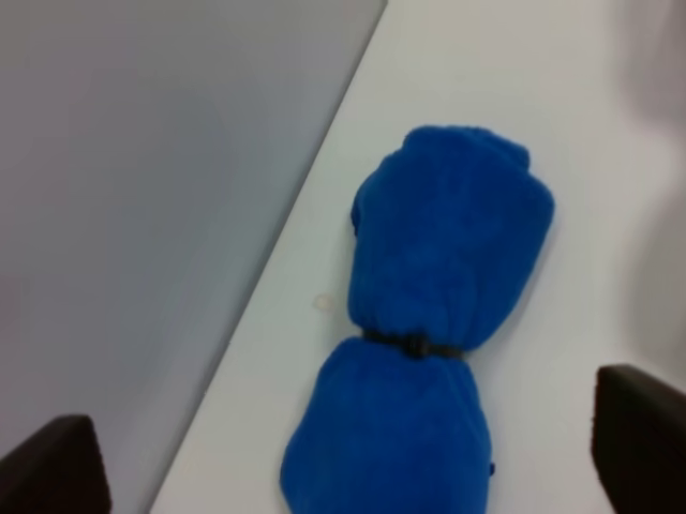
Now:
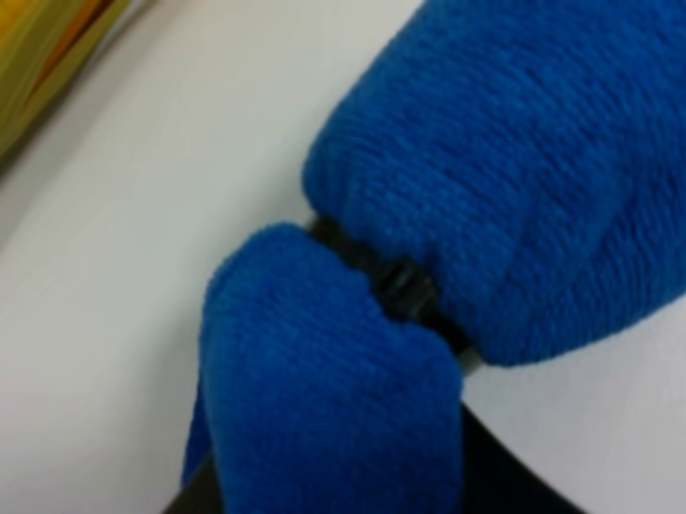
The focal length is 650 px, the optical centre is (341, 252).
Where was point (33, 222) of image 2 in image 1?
out of view
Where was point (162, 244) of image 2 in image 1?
out of view
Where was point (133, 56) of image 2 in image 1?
out of view
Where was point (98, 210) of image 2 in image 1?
out of view
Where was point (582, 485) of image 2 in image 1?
out of view
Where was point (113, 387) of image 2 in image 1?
out of view
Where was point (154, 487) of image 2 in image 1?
out of view
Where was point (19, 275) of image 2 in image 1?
out of view
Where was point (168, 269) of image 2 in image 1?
out of view
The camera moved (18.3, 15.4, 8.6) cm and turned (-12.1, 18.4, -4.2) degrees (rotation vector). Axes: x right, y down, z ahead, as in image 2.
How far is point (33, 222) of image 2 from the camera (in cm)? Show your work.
Match in image 1: out of view, so can't triangulate
Estimated depth ≈ 17.0 cm
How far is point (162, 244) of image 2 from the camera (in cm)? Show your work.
Match in image 1: out of view, so can't triangulate
Estimated depth ≈ 16.6 cm
